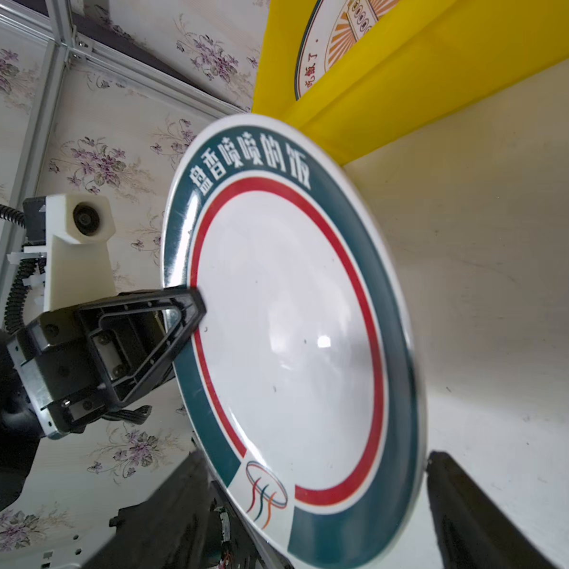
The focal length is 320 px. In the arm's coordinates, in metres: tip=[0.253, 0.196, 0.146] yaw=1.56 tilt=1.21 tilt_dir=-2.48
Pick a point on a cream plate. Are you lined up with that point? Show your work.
Cream plate: at (303, 389)
Spot straight below the gripper: (374, 461)
Offset right in the picture ≈ -0.031 m
Offset up in the picture ≈ 0.023 m
Picture right, in the arm's axes = (cos(yaw), sin(yaw)) = (cos(1.56), sin(1.56)) = (0.011, 1.000)
Picture up, in the arm's axes = (-sin(yaw), cos(yaw)) = (-1.000, 0.011)
Move = offset right * picture right + offset up * picture up = -0.031 * (0.011, 1.000) + 0.023 * (-1.000, 0.011) = (-0.023, -0.031) m
Target = tip + move = (0.253, 0.196) + (-0.023, -0.031) = (0.230, 0.165) m
Distance to move = sqrt((-0.023)^2 + (-0.031)^2) = 0.039 m
Lined up (within 0.02 m)? 0.039 >= 0.02, so no
